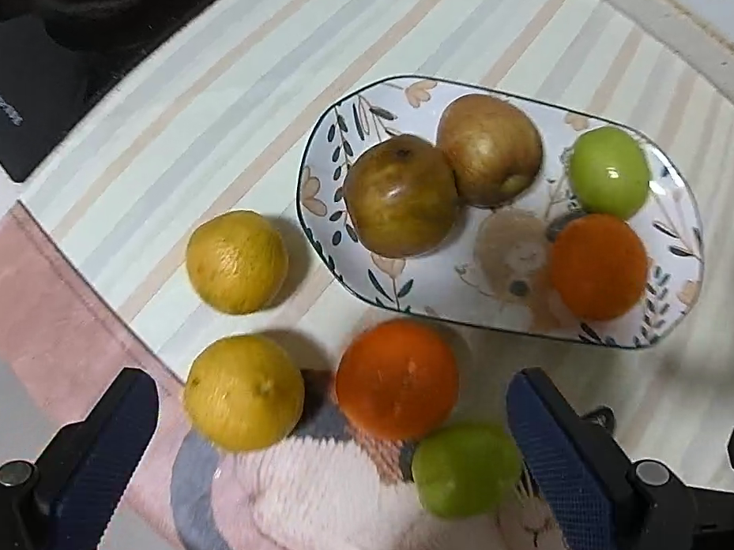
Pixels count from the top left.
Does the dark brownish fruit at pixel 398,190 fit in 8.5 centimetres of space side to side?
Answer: yes
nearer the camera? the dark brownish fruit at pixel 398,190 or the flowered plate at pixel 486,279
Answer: dark brownish fruit
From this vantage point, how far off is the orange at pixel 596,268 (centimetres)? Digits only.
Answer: 23.6
